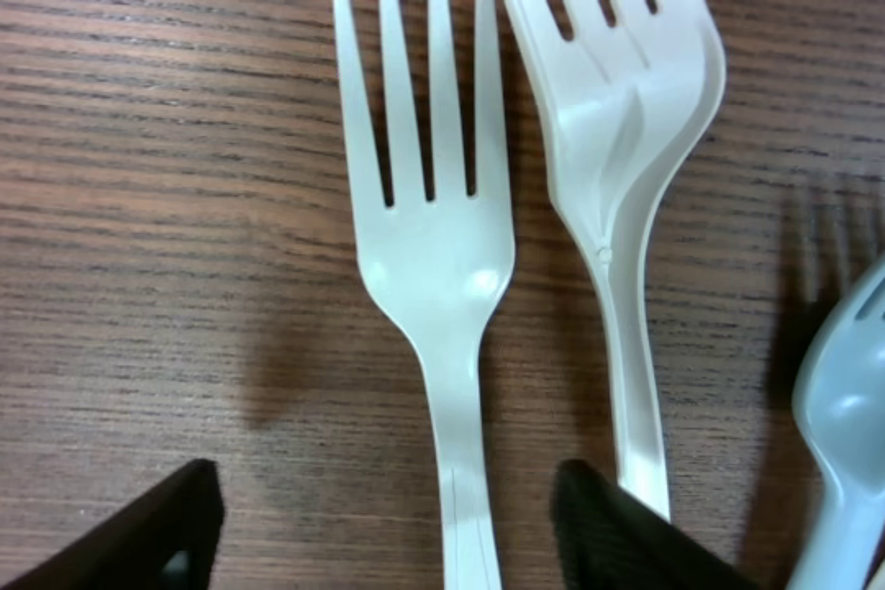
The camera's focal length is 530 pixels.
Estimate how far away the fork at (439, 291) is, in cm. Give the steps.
Physical size: about 2.3 cm
Edge pixels: (372, 297), (505, 287)
Apparent size = sqrt((505 - 372)^2 + (297 - 287)^2) = 133 px
Distance = focal length * physical size / apparent size = 530 * 2.3 / 133 = 9.2 cm
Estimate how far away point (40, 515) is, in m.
0.116
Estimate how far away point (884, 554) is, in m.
0.120
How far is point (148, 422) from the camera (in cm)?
10.8
